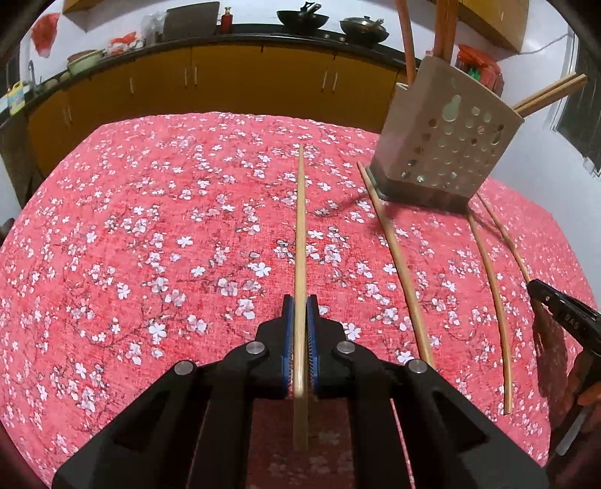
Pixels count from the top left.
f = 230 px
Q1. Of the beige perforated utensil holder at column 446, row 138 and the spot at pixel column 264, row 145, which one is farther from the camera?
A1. the spot at pixel column 264, row 145

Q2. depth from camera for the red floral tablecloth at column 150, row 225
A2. around 0.147 meters

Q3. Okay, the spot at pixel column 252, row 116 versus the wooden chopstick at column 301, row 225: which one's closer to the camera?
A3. the wooden chopstick at column 301, row 225

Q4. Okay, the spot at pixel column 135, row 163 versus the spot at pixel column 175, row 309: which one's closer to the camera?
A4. the spot at pixel column 175, row 309

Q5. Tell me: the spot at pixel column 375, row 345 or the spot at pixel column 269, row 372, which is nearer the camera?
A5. the spot at pixel column 269, row 372

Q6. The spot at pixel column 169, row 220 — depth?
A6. around 0.153 meters

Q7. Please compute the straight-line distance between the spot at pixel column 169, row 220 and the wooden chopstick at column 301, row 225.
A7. around 0.099 meters

